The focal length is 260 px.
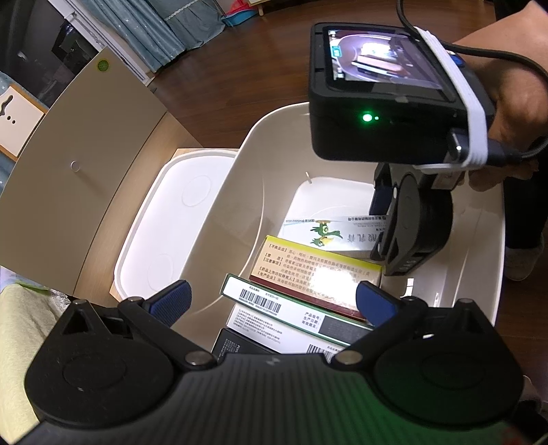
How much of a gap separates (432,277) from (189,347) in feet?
0.811

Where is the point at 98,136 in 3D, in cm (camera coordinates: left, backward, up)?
(30.0, -34.4, 15.0)

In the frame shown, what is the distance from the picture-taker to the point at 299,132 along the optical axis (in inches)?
10.16

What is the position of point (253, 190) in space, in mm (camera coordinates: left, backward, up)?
(22, -258, 34)

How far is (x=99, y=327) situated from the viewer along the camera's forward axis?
6.9 cm

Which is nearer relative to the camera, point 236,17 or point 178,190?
point 178,190

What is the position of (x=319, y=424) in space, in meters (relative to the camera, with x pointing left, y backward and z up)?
(-0.009, -0.039, -0.040)

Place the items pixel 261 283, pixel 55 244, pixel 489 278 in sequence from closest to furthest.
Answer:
pixel 489 278
pixel 261 283
pixel 55 244

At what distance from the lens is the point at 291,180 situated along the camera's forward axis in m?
0.302

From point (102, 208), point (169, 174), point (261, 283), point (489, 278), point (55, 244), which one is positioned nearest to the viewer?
point (489, 278)

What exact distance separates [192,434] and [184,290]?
8.7 cm

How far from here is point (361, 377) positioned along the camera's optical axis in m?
0.052

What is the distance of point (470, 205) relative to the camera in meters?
0.198

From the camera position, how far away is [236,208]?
9.54 inches

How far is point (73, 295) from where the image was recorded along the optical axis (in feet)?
1.101

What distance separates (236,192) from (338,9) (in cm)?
239.6

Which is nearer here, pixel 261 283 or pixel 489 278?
pixel 489 278

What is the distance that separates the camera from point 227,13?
221.1 centimetres

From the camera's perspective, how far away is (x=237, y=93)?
1.518 meters

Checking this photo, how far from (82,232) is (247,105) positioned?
1277 mm

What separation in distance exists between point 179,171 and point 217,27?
303.1 centimetres

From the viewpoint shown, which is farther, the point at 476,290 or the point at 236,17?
the point at 236,17

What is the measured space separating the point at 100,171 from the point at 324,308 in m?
0.411
